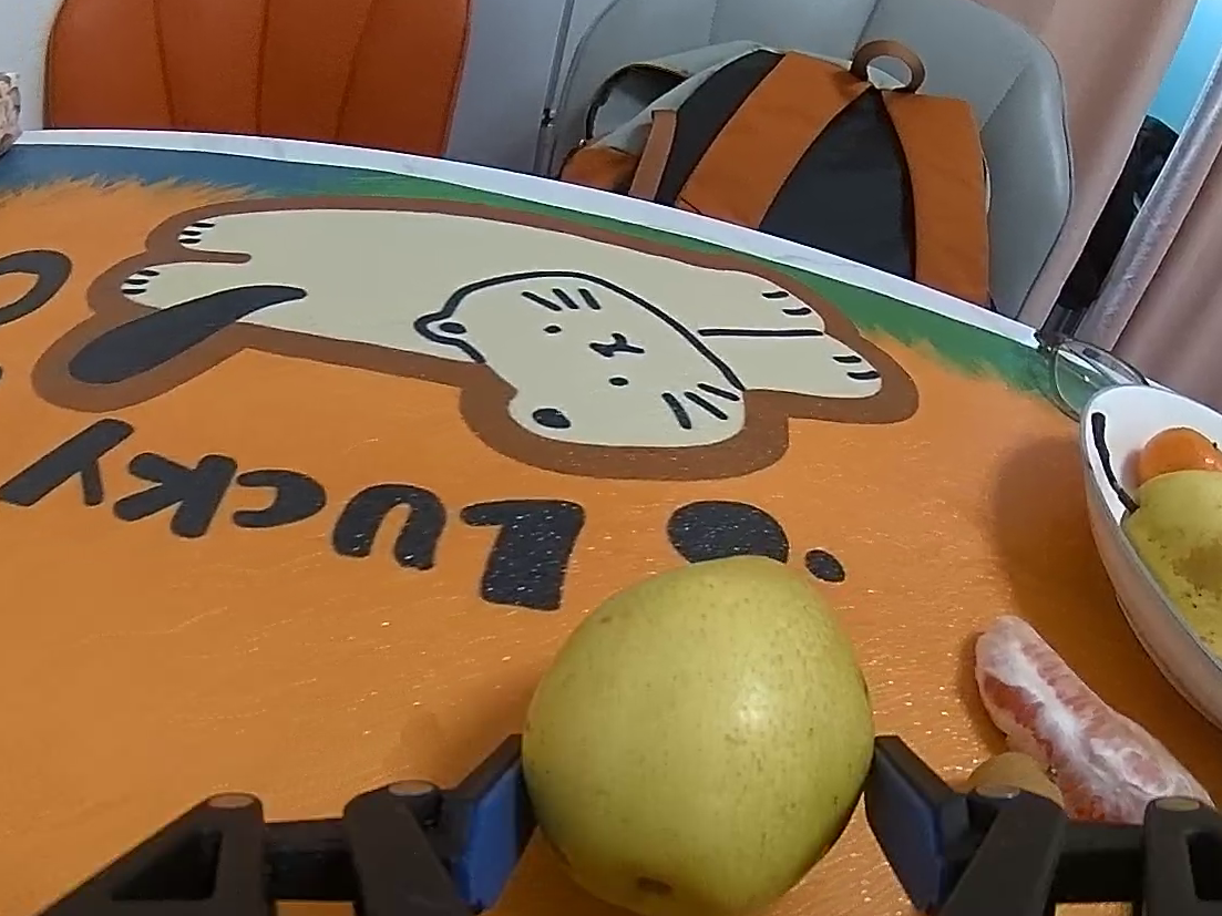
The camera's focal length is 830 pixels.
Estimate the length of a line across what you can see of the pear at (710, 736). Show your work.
Actual size ≈ 6.0 cm
Edge pixels: (552, 842), (849, 644)
Size in pixels = √((849 - 552)² + (842 - 644)²) = 357 px
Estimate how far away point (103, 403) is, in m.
0.212
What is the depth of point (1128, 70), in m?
1.156
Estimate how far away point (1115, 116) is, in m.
1.223
